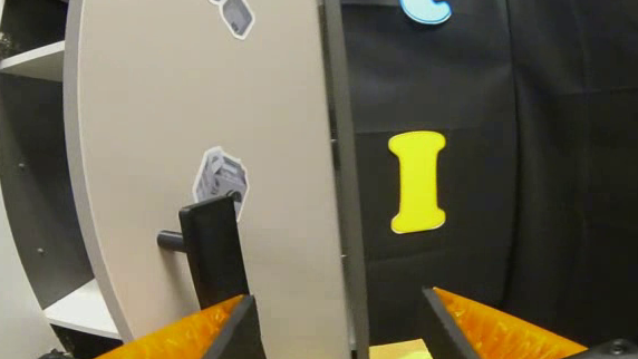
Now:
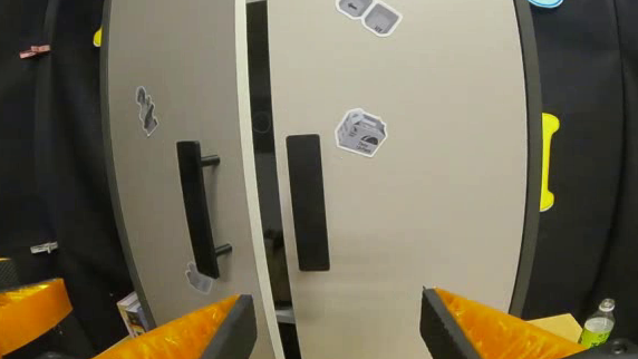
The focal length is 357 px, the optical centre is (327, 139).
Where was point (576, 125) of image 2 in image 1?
[464, 141]
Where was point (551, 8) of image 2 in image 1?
[435, 24]
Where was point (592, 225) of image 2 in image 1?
[491, 239]
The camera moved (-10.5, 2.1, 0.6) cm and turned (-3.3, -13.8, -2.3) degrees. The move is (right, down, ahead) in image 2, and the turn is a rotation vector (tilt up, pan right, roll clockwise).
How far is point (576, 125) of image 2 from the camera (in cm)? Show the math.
Same point in image 1: (464, 141)
Lens distortion: too large to triangulate
Depth: about 88.2 cm
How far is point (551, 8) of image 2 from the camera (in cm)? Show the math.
Same point in image 1: (435, 24)
Lens distortion: too large to triangulate
Depth: about 86.7 cm
